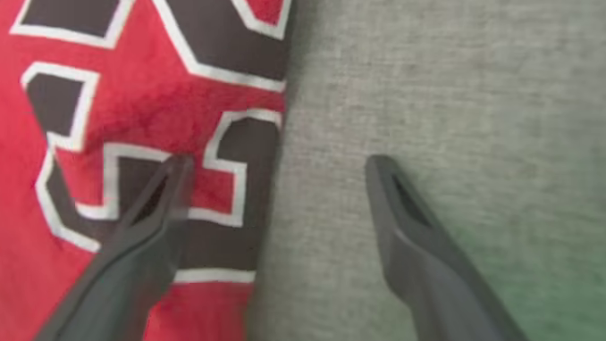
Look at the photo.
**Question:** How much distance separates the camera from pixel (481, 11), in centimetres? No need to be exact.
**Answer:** 10 centimetres from the camera.

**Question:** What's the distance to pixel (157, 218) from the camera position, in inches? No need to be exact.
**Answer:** Depth: 3 inches.

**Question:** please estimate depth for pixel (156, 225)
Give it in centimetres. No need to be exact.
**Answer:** I'd estimate 8 centimetres.

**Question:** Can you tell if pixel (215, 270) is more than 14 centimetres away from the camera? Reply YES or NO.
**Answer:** NO

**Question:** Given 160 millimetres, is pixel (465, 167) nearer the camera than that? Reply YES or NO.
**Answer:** YES

